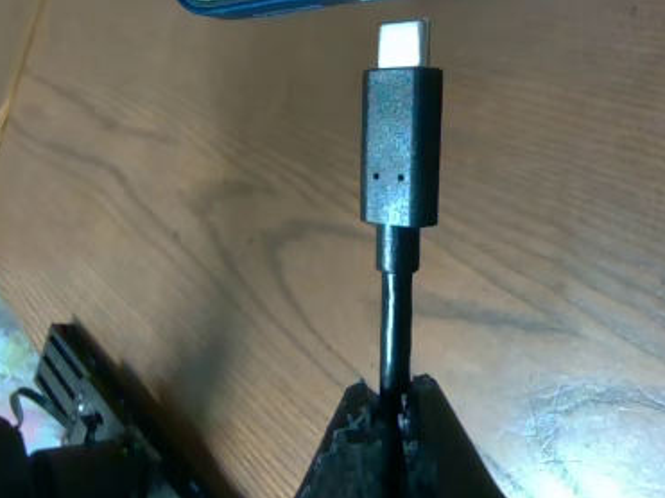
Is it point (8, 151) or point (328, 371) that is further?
point (8, 151)

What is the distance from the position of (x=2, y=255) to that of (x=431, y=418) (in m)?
0.774

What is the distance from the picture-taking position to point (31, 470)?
0.370 m

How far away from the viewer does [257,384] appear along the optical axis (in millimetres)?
385

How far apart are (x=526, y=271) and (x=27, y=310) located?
0.573 meters

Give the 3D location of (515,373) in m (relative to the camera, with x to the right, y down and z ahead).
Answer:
(0.084, 0.057, 0.264)

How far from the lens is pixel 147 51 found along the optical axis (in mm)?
557

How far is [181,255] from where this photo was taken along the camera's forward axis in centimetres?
46.6

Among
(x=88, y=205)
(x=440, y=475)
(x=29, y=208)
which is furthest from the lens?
(x=29, y=208)

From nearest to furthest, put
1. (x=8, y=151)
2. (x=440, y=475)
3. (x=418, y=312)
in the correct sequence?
(x=440, y=475), (x=418, y=312), (x=8, y=151)

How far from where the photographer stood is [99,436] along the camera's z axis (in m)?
0.457

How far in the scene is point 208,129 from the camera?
466 millimetres

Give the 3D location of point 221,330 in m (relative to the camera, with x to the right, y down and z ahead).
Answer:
(-0.077, 0.057, 0.419)

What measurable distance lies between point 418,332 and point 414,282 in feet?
0.087

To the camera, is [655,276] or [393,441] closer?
[393,441]

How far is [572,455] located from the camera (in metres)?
0.242

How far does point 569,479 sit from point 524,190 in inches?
5.05

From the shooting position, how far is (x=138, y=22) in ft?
1.895

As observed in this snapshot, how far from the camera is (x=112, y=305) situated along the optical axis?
1.741 feet

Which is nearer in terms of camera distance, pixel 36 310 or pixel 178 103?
pixel 178 103

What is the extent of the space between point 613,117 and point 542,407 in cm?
13.2

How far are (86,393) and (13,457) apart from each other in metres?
0.131

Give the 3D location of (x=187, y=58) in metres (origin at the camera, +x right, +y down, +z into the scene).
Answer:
(-0.125, -0.166, 0.505)
